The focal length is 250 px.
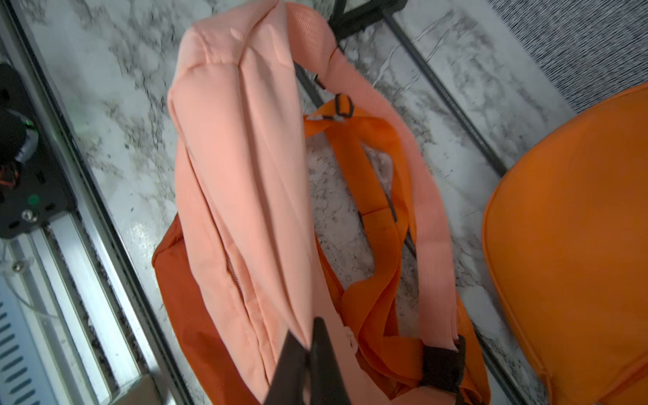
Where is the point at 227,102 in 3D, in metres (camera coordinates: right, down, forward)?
(-0.036, -0.035, 0.088)

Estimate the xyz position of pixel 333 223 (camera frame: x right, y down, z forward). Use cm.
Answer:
(1.1, 2.5, 32.6)

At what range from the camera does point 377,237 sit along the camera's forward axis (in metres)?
0.317

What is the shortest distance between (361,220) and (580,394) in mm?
245

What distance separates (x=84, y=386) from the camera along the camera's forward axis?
0.231m

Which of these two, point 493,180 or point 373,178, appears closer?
point 373,178

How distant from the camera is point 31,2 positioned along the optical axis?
298mm

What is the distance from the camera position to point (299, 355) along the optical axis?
0.073 meters

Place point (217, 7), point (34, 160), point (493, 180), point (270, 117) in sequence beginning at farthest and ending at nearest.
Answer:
point (493, 180) > point (217, 7) > point (34, 160) > point (270, 117)

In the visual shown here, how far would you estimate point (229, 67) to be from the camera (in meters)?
0.090

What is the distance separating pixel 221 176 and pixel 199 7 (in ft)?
1.313

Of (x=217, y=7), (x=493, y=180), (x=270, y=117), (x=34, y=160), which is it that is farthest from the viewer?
(x=493, y=180)

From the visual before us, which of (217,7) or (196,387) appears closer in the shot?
(196,387)

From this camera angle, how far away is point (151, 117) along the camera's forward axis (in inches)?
11.85

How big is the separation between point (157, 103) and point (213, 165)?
0.990 ft

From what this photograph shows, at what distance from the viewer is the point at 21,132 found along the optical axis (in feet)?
0.812

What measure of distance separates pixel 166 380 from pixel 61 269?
0.523 ft

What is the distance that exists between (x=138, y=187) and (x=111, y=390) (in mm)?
198

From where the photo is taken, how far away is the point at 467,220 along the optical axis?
0.374 m

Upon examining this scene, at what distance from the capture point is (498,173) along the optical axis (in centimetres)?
40.2

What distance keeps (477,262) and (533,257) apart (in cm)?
11.2

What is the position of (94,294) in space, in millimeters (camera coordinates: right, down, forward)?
(-246, 92, 250)

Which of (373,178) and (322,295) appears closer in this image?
(322,295)
